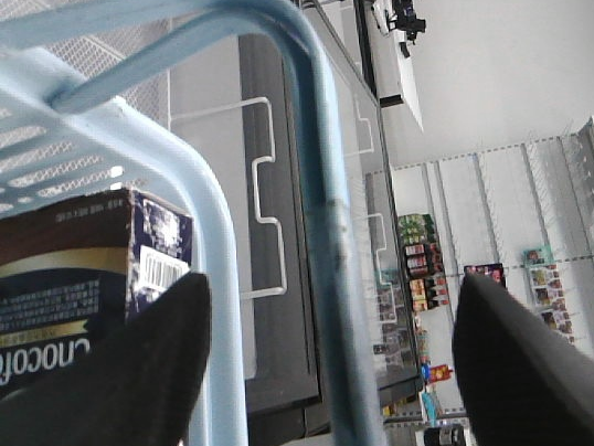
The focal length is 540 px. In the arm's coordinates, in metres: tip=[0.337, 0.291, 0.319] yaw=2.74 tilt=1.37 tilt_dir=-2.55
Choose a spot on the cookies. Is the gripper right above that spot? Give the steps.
Cookies: pixel (84, 259)
Spot straight below the gripper: (341, 309)
Offset right in the picture: about 0.042 m, after correcting for the viewing angle (in raw pixels, the point is left of the landing spot)
Offset up in the picture: about 0.047 m
Picture right, in the arm's axes = (cos(yaw), sin(yaw)) = (cos(2.74), sin(2.74)) = (-0.920, 0.391)
Picture up, in the arm's axes = (-sin(yaw), cos(yaw)) = (-0.391, -0.920)
Move = offset right * picture right + offset up * picture up = 0.042 * (-0.920, 0.391) + 0.047 * (-0.391, -0.920) = (-0.057, -0.027) m
Target = tip + move = (0.337, 0.291) + (-0.057, -0.027) = (0.280, 0.264) m
Distance to move = sqrt((-0.057)^2 + (-0.027)^2) = 0.063 m
Lined up (within 0.02 m)? 0.063 >= 0.02, so no
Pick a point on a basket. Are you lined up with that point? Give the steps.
Basket: pixel (224, 264)
Spot straight below the gripper: (341, 309)
Offset right in the picture: about 0.113 m, after correcting for the viewing angle (in raw pixels, the point is left of the landing spot)
Offset up in the picture: about 0.073 m
Picture right, in the arm's axes = (cos(yaw), sin(yaw)) = (cos(2.74), sin(2.74)) = (-0.920, 0.391)
Picture up, in the arm's axes = (-sin(yaw), cos(yaw)) = (-0.391, -0.920)
Move = offset right * picture right + offset up * picture up = 0.113 * (-0.920, 0.391) + 0.073 * (-0.391, -0.920) = (-0.133, -0.023) m
Target = tip + move = (0.337, 0.291) + (-0.133, -0.023) = (0.204, 0.268) m
Distance to move = sqrt((-0.133)^2 + (-0.023)^2) = 0.135 m
Lined up (within 0.02 m)? 0.135 >= 0.02, so no
